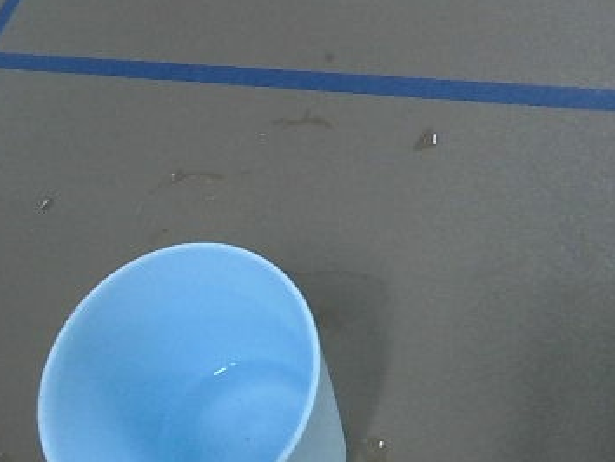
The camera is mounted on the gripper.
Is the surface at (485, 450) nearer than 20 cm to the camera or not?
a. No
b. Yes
a
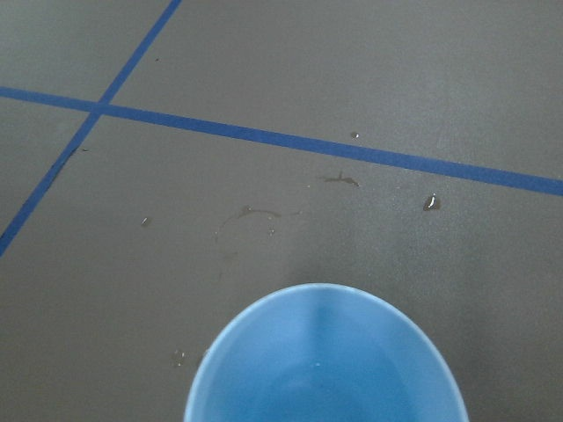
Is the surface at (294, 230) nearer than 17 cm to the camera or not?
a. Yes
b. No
b
